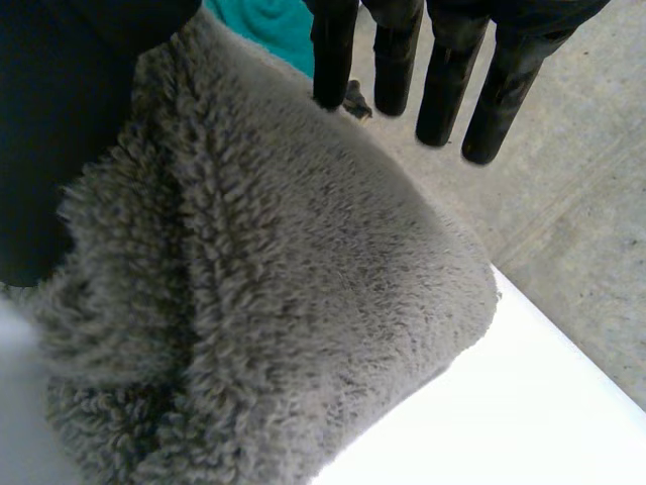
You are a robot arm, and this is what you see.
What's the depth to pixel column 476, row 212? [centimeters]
About 66.0 cm.

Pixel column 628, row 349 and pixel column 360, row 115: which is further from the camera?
It would be pixel column 360, row 115.

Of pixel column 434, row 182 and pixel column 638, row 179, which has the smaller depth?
Pixel column 638, row 179 is the nearer one.

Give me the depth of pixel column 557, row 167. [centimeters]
Maybe 59.5 cm.

